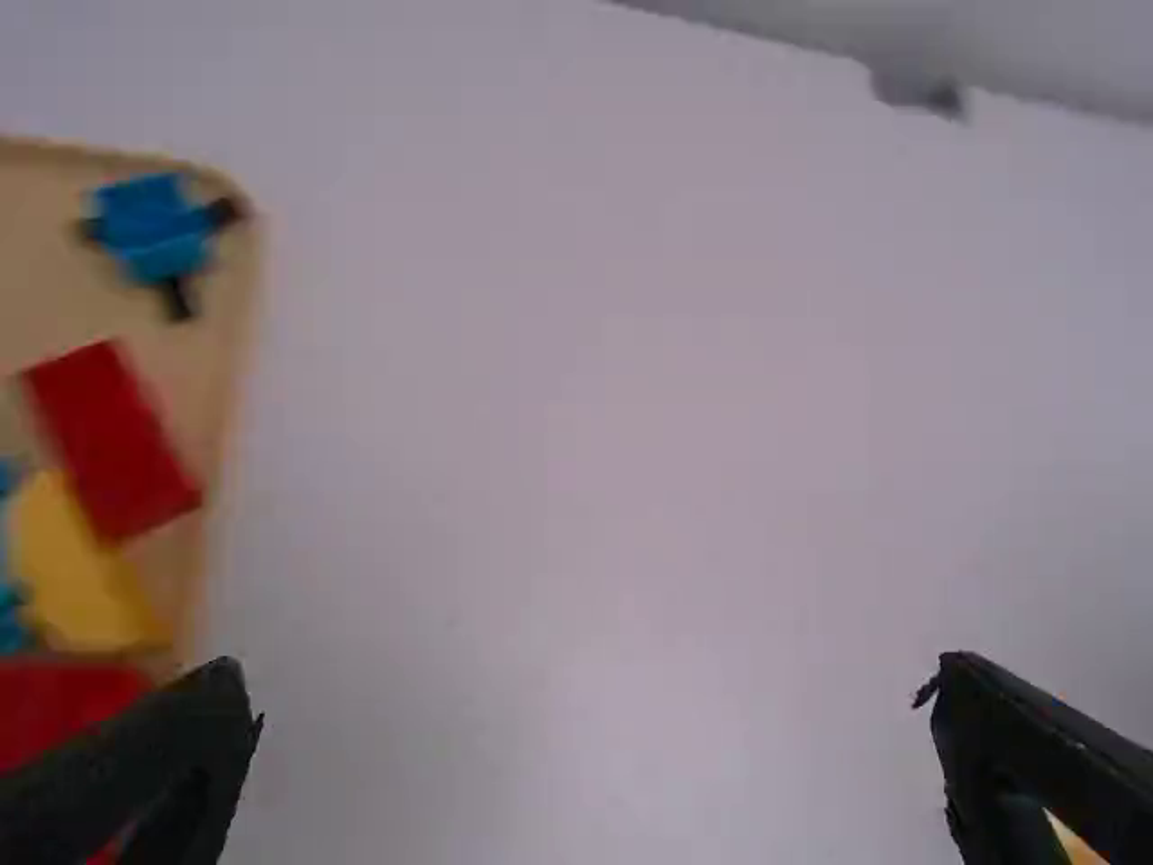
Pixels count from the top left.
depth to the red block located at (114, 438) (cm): 24.0
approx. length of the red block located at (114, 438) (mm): 67
